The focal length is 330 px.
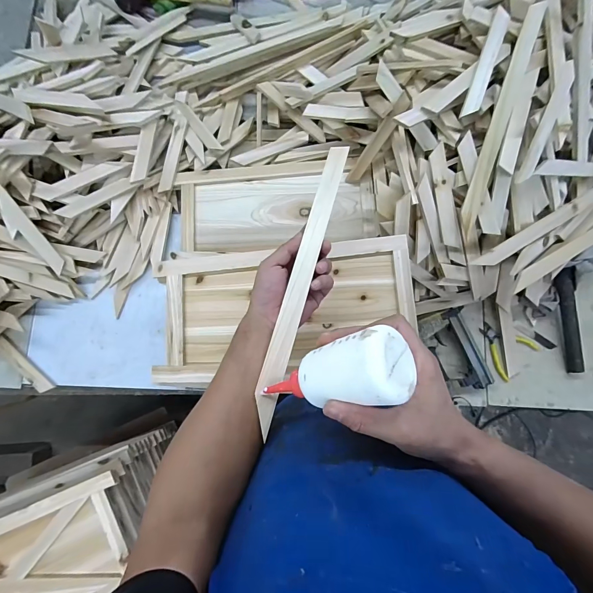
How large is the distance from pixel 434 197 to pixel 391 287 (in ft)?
0.638

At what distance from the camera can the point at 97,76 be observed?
679mm

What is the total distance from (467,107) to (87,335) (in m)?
0.877

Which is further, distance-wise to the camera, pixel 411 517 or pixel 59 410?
pixel 59 410

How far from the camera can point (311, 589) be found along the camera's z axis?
0.199 metres

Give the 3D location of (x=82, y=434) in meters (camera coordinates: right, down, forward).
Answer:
(-0.778, 0.502, 1.192)

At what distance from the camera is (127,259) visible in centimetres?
72.6

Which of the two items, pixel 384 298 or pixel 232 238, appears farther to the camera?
pixel 232 238

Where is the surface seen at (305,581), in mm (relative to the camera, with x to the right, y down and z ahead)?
(6, 179, 205)

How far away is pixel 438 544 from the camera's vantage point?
217 mm

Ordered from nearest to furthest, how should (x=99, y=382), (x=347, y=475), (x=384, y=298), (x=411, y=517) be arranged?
(x=411, y=517), (x=347, y=475), (x=384, y=298), (x=99, y=382)

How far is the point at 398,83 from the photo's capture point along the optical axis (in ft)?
2.046

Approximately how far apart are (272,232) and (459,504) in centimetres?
58.1

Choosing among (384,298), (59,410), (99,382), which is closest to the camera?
(384,298)

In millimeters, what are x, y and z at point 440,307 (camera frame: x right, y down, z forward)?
(314, 24, 715)

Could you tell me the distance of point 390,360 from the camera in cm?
25.5

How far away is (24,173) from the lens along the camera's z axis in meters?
0.642

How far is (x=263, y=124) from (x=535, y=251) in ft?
2.092

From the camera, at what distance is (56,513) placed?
63.0 centimetres

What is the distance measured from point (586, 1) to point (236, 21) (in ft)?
2.249

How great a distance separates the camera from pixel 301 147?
757 millimetres

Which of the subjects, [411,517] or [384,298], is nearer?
[411,517]

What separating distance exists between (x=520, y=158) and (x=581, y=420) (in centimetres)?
124.9
